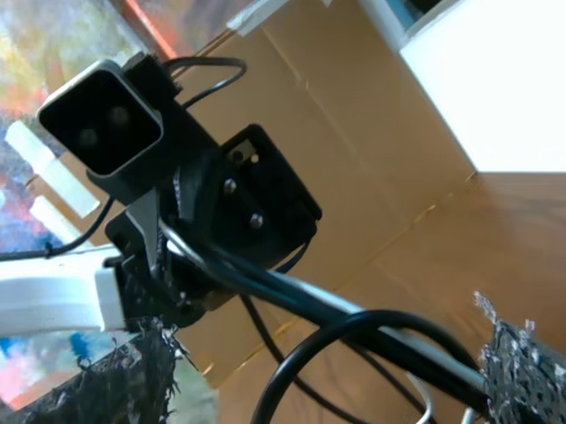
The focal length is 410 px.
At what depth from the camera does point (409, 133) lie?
94.7 centimetres

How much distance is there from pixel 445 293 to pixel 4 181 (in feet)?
2.904

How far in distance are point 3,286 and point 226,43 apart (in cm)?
74.0

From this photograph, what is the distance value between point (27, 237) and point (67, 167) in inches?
6.58

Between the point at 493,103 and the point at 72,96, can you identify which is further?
the point at 493,103

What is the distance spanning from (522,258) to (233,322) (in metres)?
0.626

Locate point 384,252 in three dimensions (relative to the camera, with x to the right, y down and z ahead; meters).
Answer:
(0.236, 0.093, 0.935)

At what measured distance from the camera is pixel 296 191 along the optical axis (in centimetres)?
22.0

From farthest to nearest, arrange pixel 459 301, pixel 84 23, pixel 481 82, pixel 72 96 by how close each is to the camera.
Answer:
pixel 84 23 > pixel 481 82 > pixel 459 301 > pixel 72 96

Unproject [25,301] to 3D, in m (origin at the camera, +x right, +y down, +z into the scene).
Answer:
(-0.176, 0.062, 0.298)

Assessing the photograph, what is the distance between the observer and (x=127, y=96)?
0.638ft

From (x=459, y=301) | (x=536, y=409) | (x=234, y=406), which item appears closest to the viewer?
(x=536, y=409)

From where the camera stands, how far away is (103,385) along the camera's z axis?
0.075 m

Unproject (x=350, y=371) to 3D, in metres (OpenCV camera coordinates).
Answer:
(0.107, 0.252, 0.641)

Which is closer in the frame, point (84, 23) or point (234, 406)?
point (234, 406)

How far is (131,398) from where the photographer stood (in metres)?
0.081

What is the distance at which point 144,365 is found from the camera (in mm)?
86

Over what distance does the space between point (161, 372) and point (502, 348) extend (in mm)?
73

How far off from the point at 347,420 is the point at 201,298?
473 millimetres

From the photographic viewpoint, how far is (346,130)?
0.935m

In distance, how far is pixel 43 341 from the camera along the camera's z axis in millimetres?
923

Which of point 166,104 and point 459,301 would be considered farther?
point 459,301

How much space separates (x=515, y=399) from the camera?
6.8 centimetres
